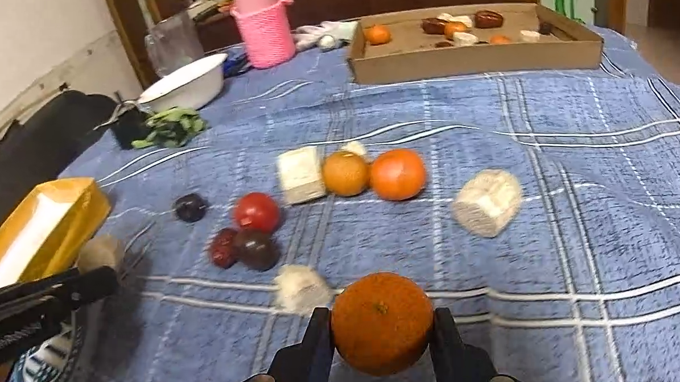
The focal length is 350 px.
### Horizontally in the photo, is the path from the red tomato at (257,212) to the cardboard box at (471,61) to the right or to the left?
right

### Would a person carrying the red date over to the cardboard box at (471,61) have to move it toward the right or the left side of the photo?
right

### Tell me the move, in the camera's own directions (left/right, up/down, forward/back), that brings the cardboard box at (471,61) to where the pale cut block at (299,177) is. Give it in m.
0.149 m to the left / 0.143 m down / 0.111 m back

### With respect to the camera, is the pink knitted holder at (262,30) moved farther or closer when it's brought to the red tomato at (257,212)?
closer

